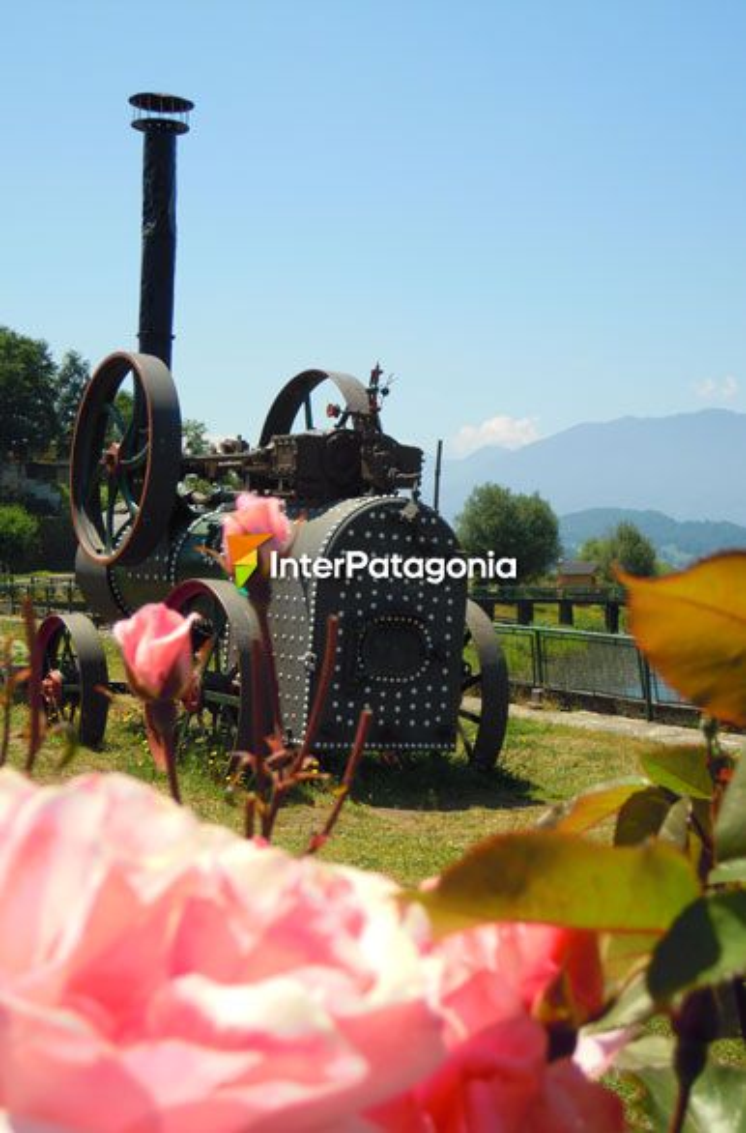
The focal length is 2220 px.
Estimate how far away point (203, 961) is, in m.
0.582
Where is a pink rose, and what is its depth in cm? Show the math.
Pixel: (505, 1041)
Edge pixels: (489, 1132), (522, 925)
Size in pixels = sqrt((522 - 489)^2 + (1132 - 925)^2) = 210 px
True size: about 5.6 cm
Depth = focal length * true size / size in pixels = 2220 * 5.6 / 210 = 59.2 cm
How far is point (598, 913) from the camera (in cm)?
59.8
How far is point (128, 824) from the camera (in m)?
0.587
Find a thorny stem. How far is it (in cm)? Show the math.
Pixel: (310, 726)
Edge pixels: (267, 838), (339, 619)
Size in pixels = sqrt((339 - 267)^2 + (838 - 619)^2) = 231 px
True size: about 6.9 cm
Depth = focal length * true size / size in pixels = 2220 * 6.9 / 231 = 66.3 cm
